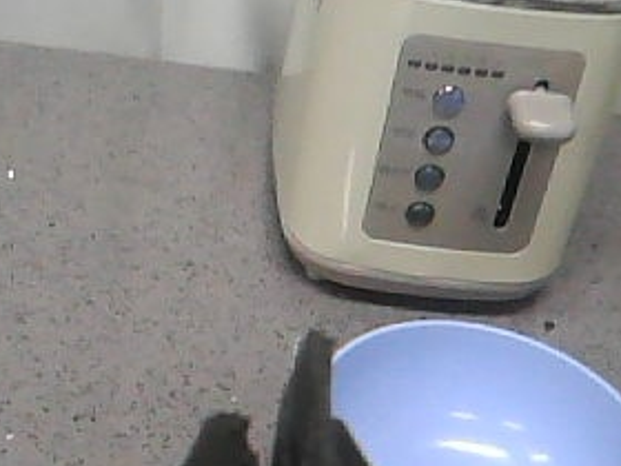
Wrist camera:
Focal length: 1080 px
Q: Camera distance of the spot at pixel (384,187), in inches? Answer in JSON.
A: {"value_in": 20.3}
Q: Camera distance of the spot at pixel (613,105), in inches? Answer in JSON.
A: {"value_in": 20.2}
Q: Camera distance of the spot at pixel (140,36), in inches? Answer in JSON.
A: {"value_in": 29.9}
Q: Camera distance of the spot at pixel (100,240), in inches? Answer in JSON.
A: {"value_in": 22.6}
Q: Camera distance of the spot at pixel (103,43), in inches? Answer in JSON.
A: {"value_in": 29.9}
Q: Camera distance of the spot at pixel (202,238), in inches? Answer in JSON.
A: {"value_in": 23.2}
